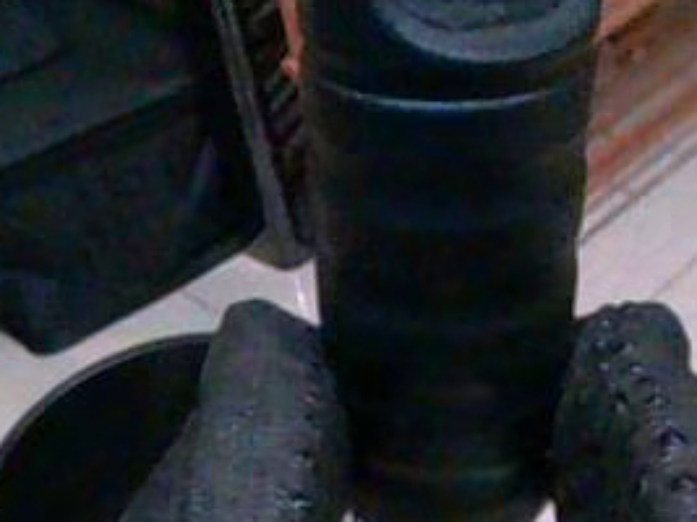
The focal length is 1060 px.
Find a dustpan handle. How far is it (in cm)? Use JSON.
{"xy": [445, 173], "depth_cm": 7.8}
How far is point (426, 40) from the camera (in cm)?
7.3
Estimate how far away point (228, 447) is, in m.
0.075
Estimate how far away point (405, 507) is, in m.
0.096
